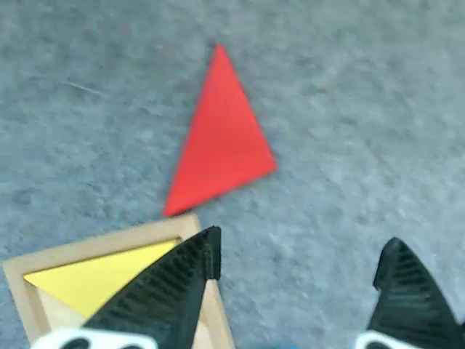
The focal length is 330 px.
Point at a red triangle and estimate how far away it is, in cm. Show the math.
Pixel: (221, 139)
Endpoints: (189, 129), (273, 156)
Size in pixels = sqrt((273 - 189)^2 + (156 - 129)^2) = 88 px
Real size ≈ 4.8 cm
Distance = focal length * real size / size in pixels = 330 * 4.8 / 88 = 18.0 cm
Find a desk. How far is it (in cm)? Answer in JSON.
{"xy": [363, 87], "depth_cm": 16.6}
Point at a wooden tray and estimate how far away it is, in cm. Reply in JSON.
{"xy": [110, 243], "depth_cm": 18.4}
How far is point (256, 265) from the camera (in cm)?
18.3
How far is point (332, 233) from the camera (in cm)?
17.5
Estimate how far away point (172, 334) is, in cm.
7.9
